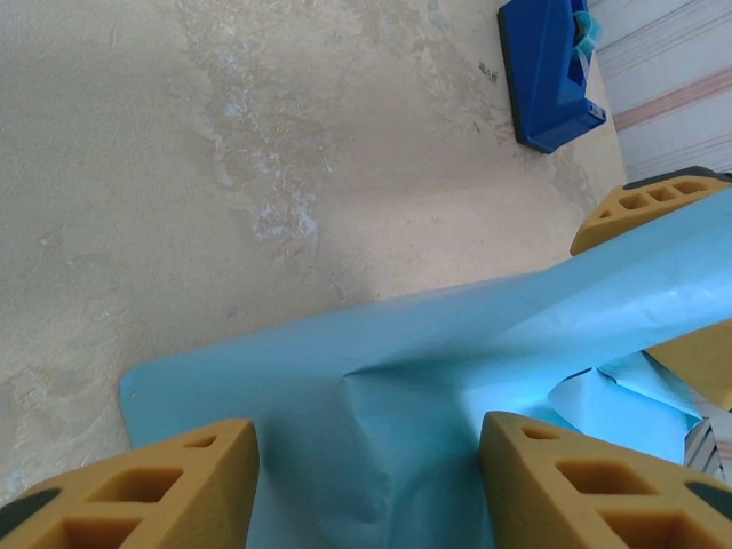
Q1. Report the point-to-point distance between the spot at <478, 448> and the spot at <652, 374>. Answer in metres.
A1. About 0.085 meters.

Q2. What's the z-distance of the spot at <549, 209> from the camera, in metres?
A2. About 0.459 meters.

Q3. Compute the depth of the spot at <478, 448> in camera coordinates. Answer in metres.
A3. About 0.095 meters.

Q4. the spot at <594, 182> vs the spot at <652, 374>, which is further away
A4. The spot at <594, 182>.

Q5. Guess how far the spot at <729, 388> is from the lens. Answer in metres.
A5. About 0.139 meters.

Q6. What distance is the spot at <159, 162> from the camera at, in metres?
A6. About 0.210 meters.

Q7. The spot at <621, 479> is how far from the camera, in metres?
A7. About 0.069 meters.

